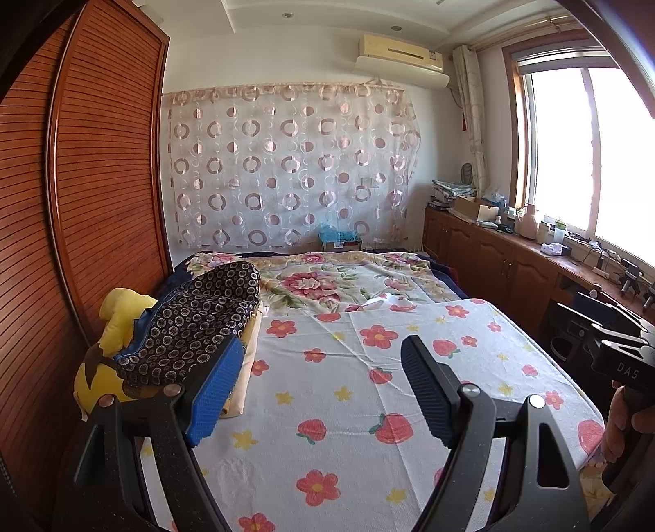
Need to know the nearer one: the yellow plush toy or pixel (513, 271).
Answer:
the yellow plush toy
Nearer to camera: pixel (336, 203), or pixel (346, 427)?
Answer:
pixel (346, 427)
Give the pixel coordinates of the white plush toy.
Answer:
not in frame
